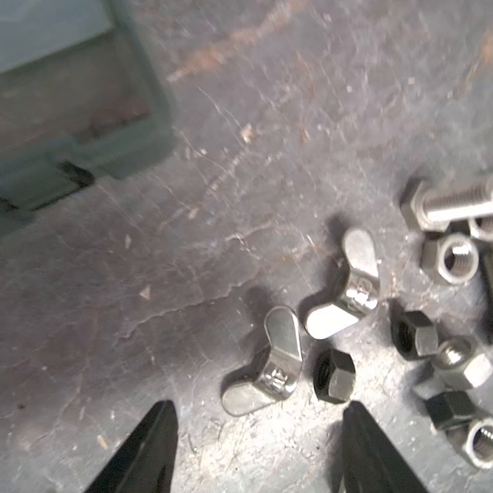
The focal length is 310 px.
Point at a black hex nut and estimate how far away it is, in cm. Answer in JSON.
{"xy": [451, 408], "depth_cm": 14.9}
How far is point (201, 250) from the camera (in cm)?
15.4
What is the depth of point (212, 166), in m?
0.156
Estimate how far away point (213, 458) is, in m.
0.152
